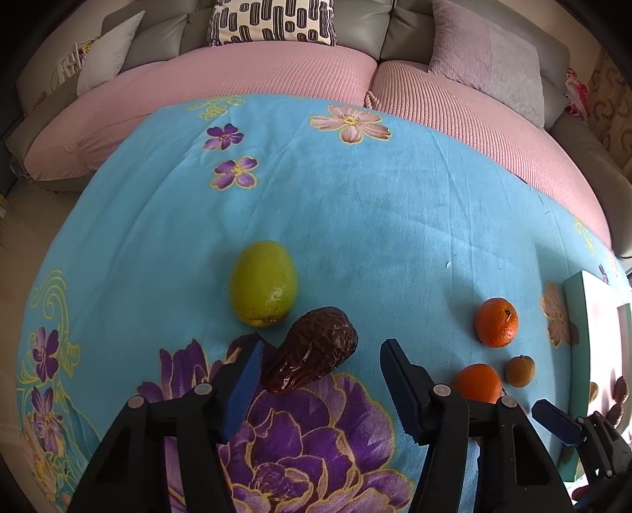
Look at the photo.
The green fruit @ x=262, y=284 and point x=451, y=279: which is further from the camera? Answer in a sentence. Of the green fruit @ x=262, y=284 and point x=451, y=279, the more remote from the camera is point x=451, y=279.
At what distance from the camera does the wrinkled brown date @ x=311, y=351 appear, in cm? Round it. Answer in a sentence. The wrinkled brown date @ x=311, y=351 sits 11 centimeters from the camera.
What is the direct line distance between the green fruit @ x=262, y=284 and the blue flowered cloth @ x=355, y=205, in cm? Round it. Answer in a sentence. A straight line from the green fruit @ x=262, y=284 to the blue flowered cloth @ x=355, y=205 would be 10 centimeters long.
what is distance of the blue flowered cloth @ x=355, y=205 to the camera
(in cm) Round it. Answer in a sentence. The blue flowered cloth @ x=355, y=205 has a depth from the camera of 18 centimeters.
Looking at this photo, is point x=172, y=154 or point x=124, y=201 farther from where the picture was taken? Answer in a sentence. Depth comparison of point x=172, y=154 and point x=124, y=201: the farther is point x=172, y=154.
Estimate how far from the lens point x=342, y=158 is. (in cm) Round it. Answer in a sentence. Relative to the camera, point x=342, y=158 sits at a depth of 20 centimeters.
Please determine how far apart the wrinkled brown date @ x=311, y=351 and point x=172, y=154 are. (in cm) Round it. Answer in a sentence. A straight line from the wrinkled brown date @ x=311, y=351 to point x=172, y=154 would be 23 centimeters long.
